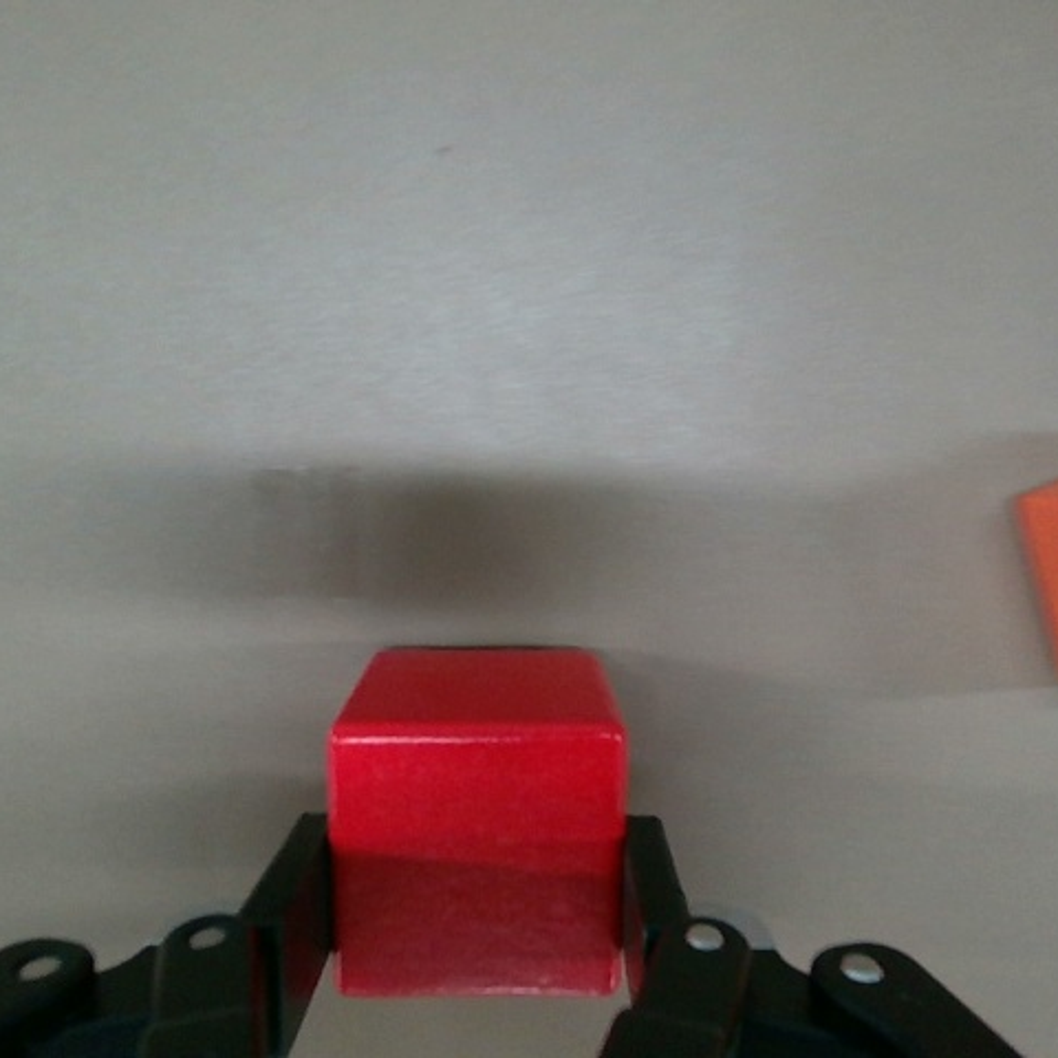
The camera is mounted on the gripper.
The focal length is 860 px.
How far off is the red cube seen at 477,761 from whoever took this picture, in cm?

14.2

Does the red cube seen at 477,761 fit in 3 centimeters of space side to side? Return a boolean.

false

